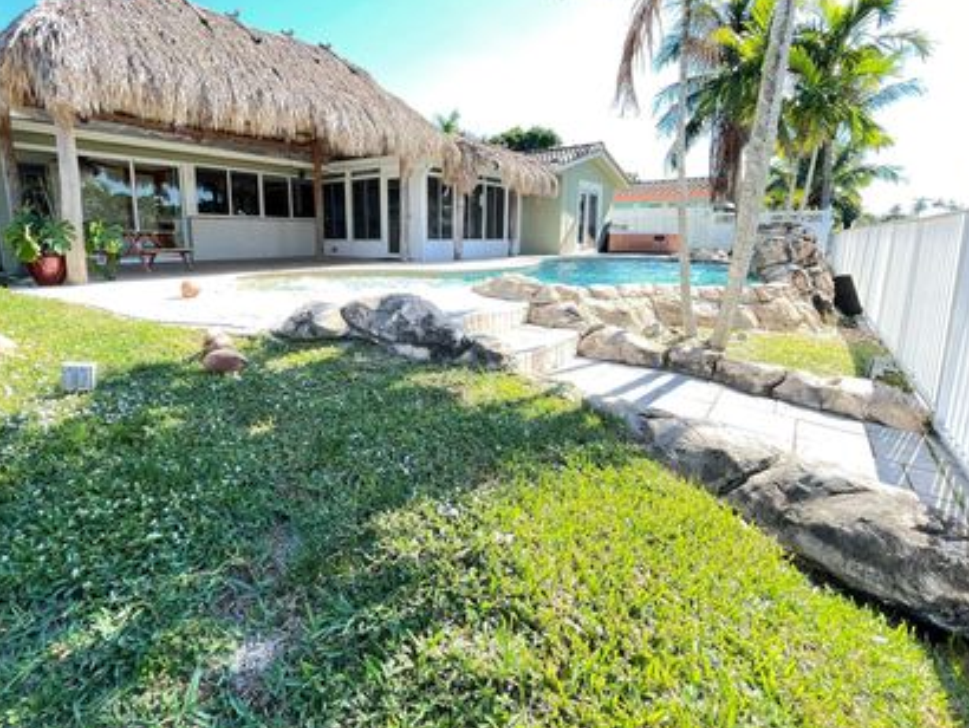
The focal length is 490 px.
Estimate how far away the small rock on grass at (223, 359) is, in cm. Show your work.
Edge pixels: (201, 364), (246, 359)
True size ≈ 32.1 cm
Size in pixels = √((246 - 201)² + (364 - 359)²) = 45 px
Distance from the camera = focal length × true size / size in pixels = 490 × 32.1 / 45 = 349.5 cm
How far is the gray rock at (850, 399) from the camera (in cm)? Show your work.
Edge pixels: (824, 394), (870, 401)
True size ≈ 32.2 cm
Size in pixels = √((870 - 824)² + (401 - 394)²) = 47 px
Distance from the camera = focal length × true size / size in pixels = 490 × 32.2 / 47 = 335.7 cm
